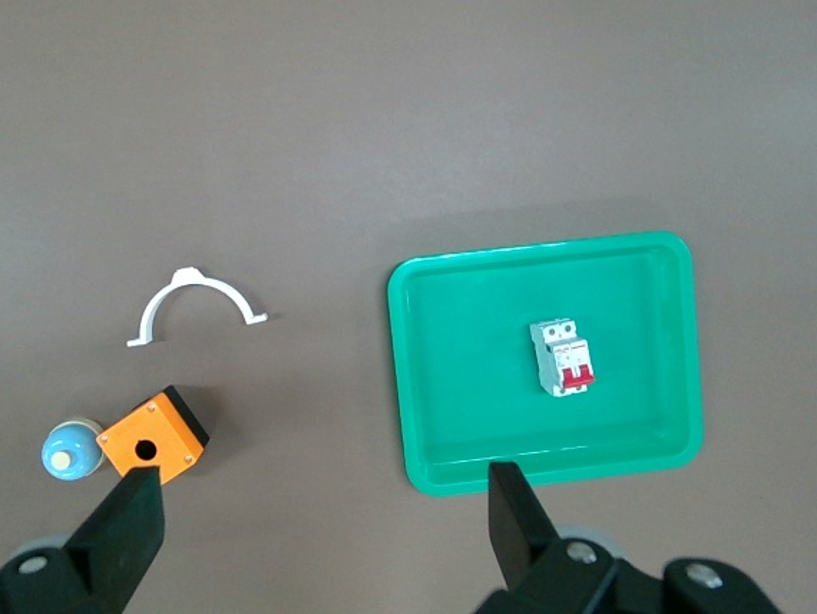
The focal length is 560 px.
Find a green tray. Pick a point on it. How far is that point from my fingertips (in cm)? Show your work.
Where the fingertips would meet: pixel (325, 474), depth ≈ 16.4 cm
Green tray: pixel (475, 405), depth ≈ 63.0 cm
Ahead = object depth - fingertip depth = 63.0 - 16.4 = 46.6 cm
Right of the fingertips ≈ 14.0 cm
Down from the fingertips ≈ 9.2 cm
Distance = sqrt(ahead^2 + right^2 + down^2) = sqrt(46.6^2 + 14.0^2 + 9.2^2) = 49.5 cm
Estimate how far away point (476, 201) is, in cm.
61.5
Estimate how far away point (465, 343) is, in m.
0.625
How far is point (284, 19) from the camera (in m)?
0.596
